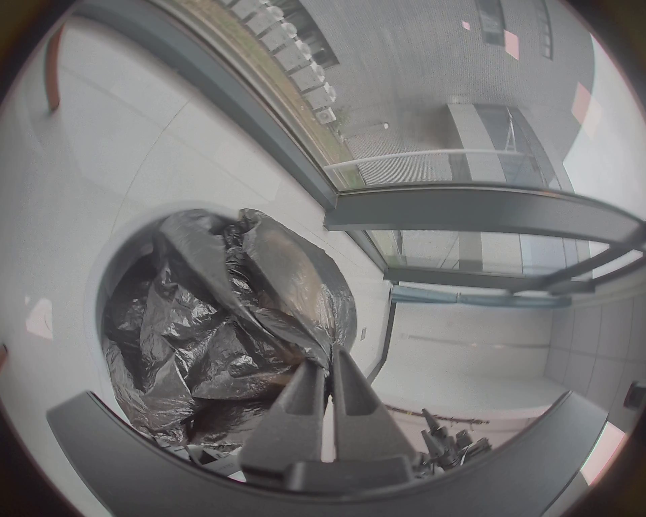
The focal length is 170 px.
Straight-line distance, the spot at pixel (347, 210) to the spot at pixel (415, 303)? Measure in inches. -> ~94.7 inches
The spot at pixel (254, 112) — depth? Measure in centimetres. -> ~35.6 centimetres
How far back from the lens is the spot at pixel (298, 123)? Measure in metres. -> ~0.471 metres
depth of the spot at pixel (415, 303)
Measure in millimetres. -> ~2517 millimetres
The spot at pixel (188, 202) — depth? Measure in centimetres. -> ~30.7 centimetres
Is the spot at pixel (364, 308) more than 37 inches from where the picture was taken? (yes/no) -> Yes
